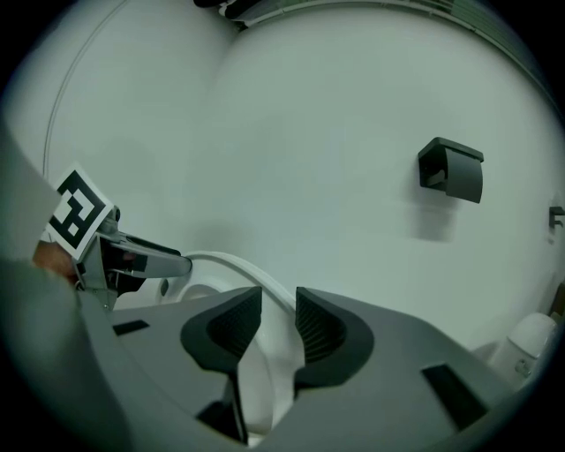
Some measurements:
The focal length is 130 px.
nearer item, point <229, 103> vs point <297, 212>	point <297, 212>
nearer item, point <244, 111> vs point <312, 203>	point <312, 203>
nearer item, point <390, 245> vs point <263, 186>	point <390, 245>
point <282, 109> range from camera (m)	0.400
